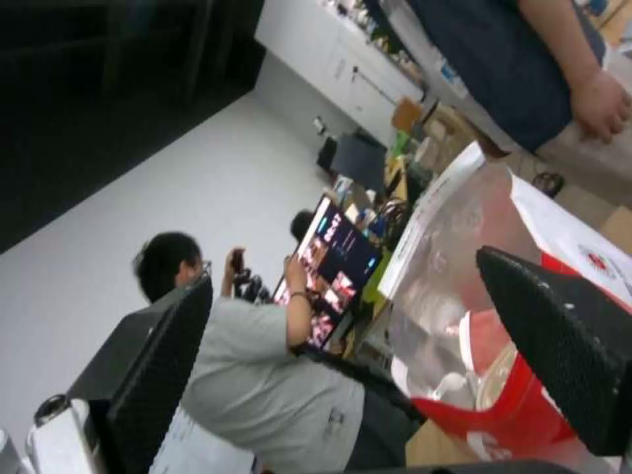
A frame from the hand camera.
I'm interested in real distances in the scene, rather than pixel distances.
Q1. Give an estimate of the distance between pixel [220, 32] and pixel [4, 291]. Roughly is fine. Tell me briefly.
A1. The distance separating pixel [220, 32] and pixel [4, 291] is roughly 331 centimeters.

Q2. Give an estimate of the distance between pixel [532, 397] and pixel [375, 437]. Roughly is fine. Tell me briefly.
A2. The distance separating pixel [532, 397] and pixel [375, 437] is roughly 79 centimeters.

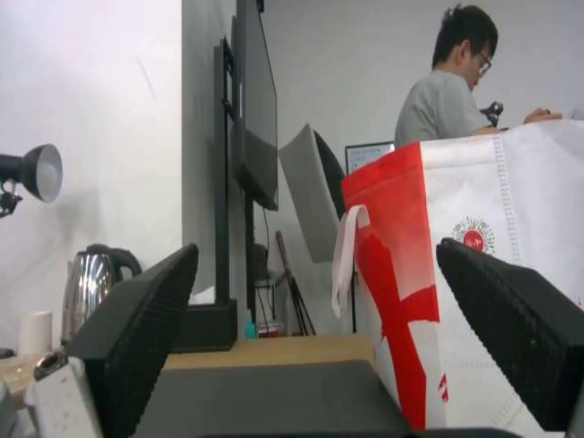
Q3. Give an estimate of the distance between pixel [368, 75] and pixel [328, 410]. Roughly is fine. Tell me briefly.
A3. The distance separating pixel [368, 75] and pixel [328, 410] is roughly 299 centimeters.

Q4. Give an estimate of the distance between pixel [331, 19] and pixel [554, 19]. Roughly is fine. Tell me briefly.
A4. The distance separating pixel [331, 19] and pixel [554, 19] is roughly 207 centimeters.

